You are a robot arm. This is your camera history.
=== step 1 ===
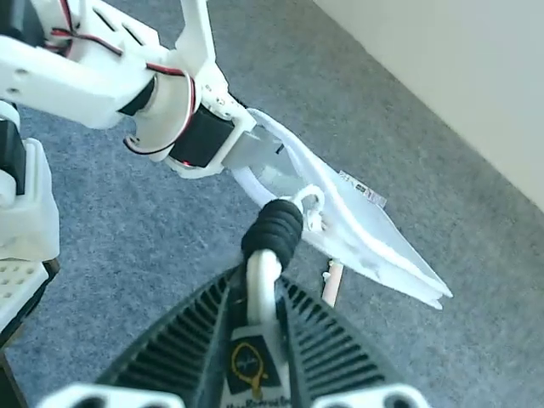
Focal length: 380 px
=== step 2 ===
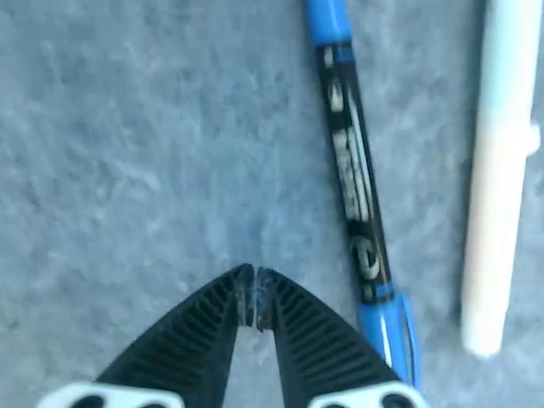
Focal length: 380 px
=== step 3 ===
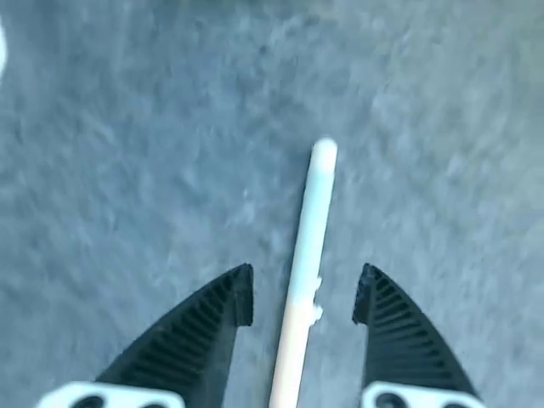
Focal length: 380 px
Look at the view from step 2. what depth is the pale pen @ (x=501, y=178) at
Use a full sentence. The estimated depth of the pale pen @ (x=501, y=178) from the camera is 10.3 cm.
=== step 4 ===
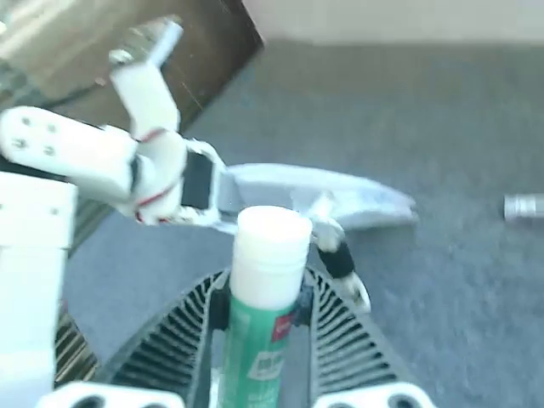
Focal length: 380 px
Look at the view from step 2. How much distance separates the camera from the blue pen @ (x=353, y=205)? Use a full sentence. The blue pen @ (x=353, y=205) is at a depth of 10.9 cm.
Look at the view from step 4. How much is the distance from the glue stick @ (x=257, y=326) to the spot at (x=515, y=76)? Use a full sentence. The actual distance between the glue stick @ (x=257, y=326) and the spot at (x=515, y=76) is close to 45.4 cm.
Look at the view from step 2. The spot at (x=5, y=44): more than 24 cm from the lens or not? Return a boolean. False
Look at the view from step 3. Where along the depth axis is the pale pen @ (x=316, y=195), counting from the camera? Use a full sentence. Seen from the camera, the pale pen @ (x=316, y=195) lies at a depth of 17.7 cm.
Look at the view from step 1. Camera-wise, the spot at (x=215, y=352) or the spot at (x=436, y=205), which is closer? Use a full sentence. Of the two, the spot at (x=215, y=352) and the spot at (x=436, y=205), the one nearest the camera is the spot at (x=215, y=352).
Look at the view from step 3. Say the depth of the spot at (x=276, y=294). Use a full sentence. The estimated depth of the spot at (x=276, y=294) from the camera is 18.1 cm.
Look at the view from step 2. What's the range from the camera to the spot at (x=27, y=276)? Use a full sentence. Relative to the camera, the spot at (x=27, y=276) sits at a depth of 12.3 cm.
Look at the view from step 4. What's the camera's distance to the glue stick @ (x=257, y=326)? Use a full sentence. The distance between the camera and the glue stick @ (x=257, y=326) comes out to 11.2 cm.
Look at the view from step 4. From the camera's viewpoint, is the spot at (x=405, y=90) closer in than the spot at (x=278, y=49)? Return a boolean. True
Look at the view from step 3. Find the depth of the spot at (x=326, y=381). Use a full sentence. The estimated depth of the spot at (x=326, y=381) from the camera is 18.3 cm.
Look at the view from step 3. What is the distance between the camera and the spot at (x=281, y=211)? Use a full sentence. Measured from the camera, the spot at (x=281, y=211) is 18.0 cm away.
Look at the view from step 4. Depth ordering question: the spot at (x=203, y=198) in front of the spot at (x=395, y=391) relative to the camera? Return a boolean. False
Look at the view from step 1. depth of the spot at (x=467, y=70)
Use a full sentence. Seen from the camera, the spot at (x=467, y=70) lies at a depth of 48.8 cm.
